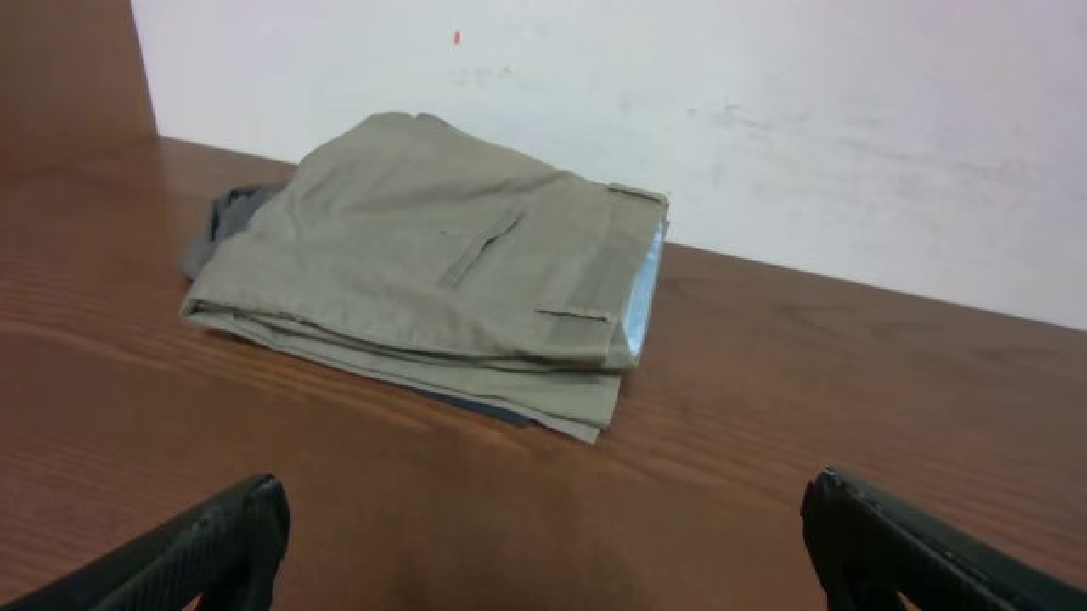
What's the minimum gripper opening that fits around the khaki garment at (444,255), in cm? Looks like 27.9 centimetres.
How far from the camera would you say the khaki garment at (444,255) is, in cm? 38.0 centimetres or so.
